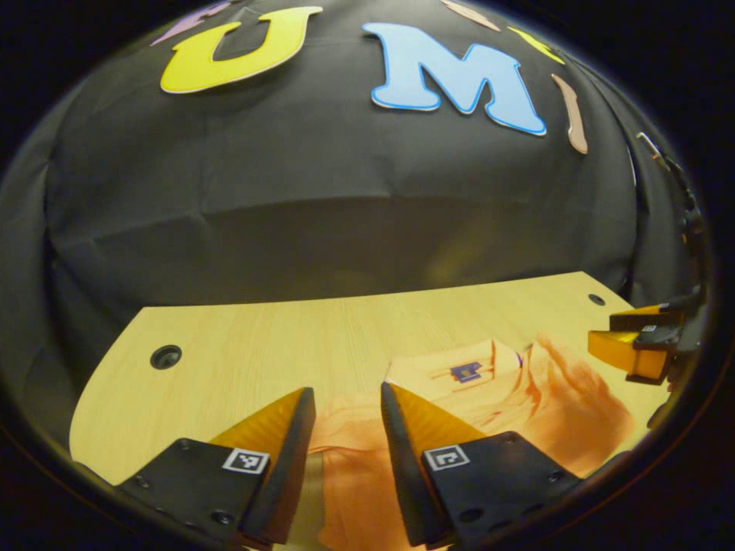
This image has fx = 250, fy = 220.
Work out how far the point at (x=234, y=187) is from the camera's viewpoint. The camera sees the point at (x=234, y=187) at a depth of 31.6 centimeters.
What's the depth of the point at (x=339, y=363) in this frame? Seen from the camera, the point at (x=339, y=363) lies at a depth of 28.2 centimeters.
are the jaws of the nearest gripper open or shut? open
What distance is the point at (x=416, y=388) from the camera at? The point at (x=416, y=388) is at a depth of 23.7 centimeters.
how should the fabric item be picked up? pinch it gently by an edge
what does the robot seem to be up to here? probably folding or laying out a shirt
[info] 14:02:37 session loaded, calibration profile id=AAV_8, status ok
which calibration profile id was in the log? the calibration profile id was AAV_8.
camera to the wooden table seen at (x=284, y=344) longer than camera to the orange shirt seen at (x=505, y=397)? Yes
